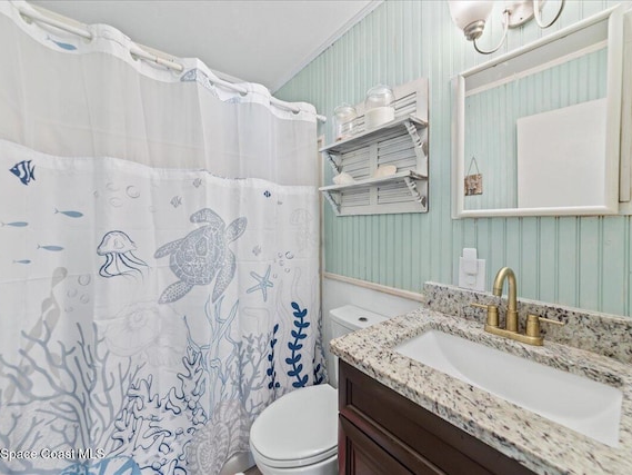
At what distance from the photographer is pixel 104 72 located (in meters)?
1.01

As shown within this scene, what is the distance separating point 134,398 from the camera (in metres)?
1.10

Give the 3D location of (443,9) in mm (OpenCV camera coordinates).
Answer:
(518, -926, 1089)

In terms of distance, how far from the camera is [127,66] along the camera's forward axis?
1.06 metres

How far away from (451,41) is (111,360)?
6.12 ft

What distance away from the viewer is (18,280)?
0.89 meters

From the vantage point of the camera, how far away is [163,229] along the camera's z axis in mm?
1176

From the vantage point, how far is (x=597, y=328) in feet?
2.47

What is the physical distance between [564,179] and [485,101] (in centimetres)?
38

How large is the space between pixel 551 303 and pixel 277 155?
1378mm

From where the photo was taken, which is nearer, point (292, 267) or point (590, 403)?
point (590, 403)

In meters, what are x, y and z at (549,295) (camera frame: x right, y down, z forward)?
(0.75, 0.19, 0.87)

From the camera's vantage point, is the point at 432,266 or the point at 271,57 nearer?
the point at 432,266

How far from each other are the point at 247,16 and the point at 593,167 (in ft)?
5.35

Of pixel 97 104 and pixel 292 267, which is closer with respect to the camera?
pixel 97 104

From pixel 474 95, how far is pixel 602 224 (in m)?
0.59

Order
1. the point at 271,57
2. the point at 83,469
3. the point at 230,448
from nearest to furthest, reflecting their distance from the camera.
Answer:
the point at 83,469 → the point at 230,448 → the point at 271,57

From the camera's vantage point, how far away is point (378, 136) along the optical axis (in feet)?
4.29

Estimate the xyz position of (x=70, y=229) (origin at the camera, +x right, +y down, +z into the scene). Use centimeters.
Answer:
(-95, -3, 99)

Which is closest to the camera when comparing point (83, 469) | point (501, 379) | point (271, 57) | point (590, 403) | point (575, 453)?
point (575, 453)

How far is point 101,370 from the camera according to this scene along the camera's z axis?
102 cm

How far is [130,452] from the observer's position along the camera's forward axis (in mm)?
1080

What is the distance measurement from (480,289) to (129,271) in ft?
4.57
